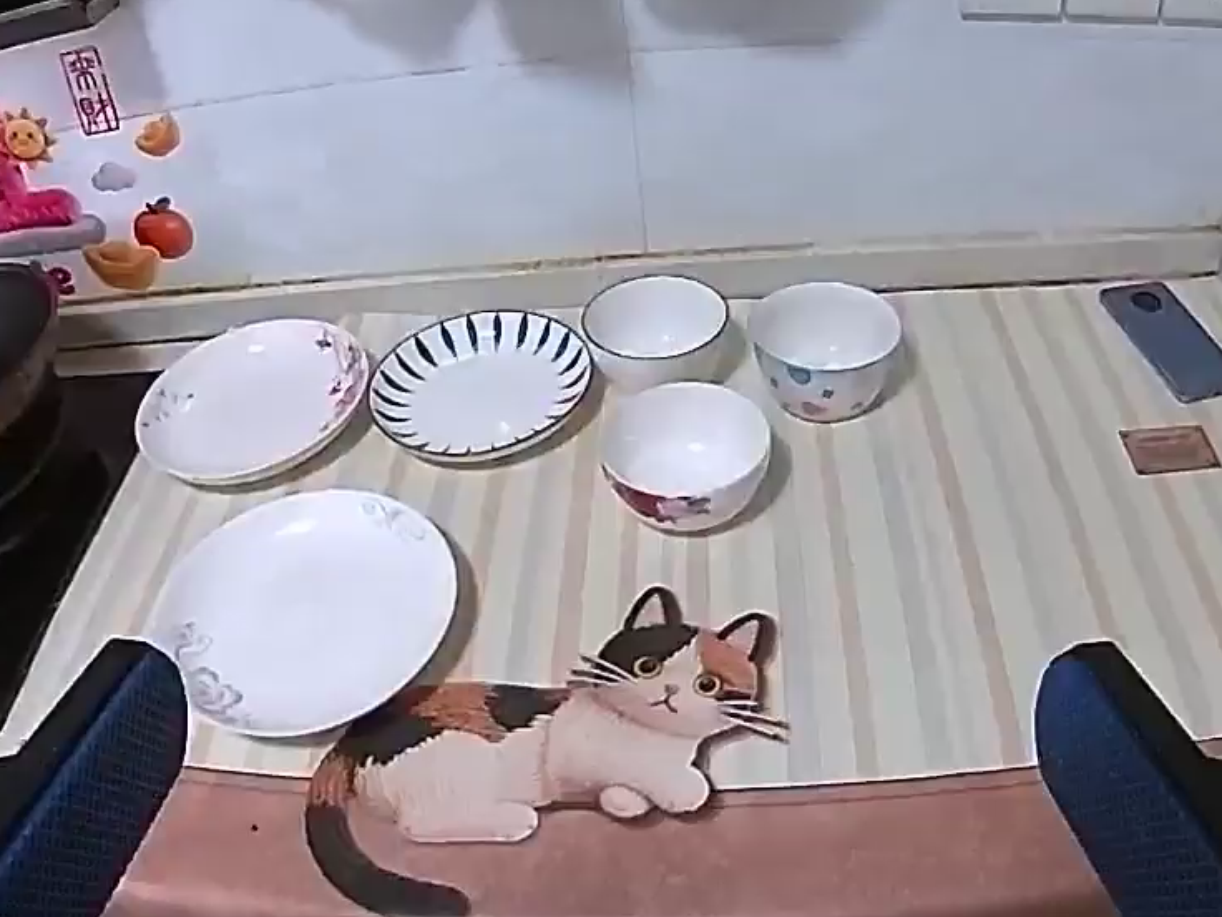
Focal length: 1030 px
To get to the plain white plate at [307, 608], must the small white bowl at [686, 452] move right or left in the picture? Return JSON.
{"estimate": "left"}
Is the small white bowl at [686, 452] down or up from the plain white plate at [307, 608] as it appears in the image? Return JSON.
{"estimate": "up"}
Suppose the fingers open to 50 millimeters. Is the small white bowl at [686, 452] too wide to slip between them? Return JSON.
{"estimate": true}
